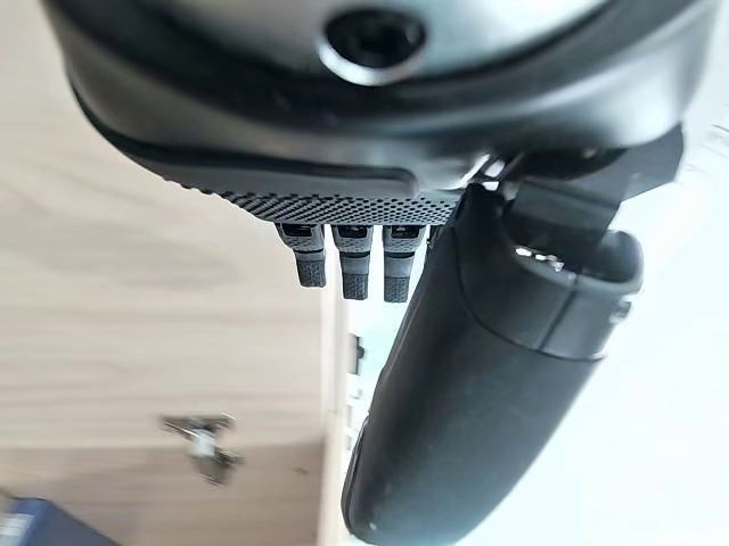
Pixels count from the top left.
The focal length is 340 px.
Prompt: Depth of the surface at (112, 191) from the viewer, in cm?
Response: Depth: 16.3 cm.

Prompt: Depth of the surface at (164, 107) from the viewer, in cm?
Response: Depth: 4.7 cm.

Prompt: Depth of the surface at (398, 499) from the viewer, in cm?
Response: Depth: 7.3 cm.

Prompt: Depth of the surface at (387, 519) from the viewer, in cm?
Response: Depth: 7.8 cm.

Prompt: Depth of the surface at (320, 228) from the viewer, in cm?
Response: Depth: 14.0 cm.

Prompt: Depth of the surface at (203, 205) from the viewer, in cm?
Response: Depth: 17.3 cm.

